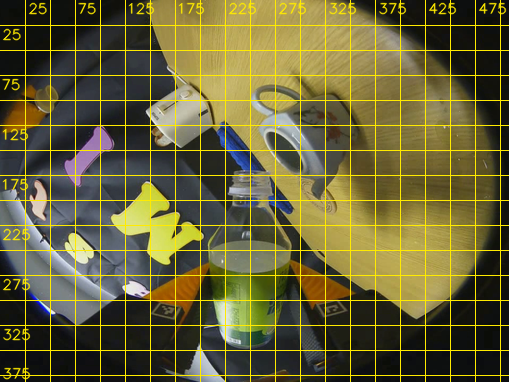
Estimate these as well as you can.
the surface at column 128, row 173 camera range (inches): 20.6
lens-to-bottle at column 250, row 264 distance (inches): 3.5
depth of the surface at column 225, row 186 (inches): 24.0
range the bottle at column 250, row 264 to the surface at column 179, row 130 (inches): 17.1
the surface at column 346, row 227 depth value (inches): 9.9
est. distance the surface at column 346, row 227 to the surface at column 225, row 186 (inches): 17.8
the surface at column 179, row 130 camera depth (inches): 15.7
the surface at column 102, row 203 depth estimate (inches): 20.1
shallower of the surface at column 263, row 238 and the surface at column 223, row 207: surface at column 263, row 238
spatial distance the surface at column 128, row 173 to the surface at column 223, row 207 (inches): 16.2
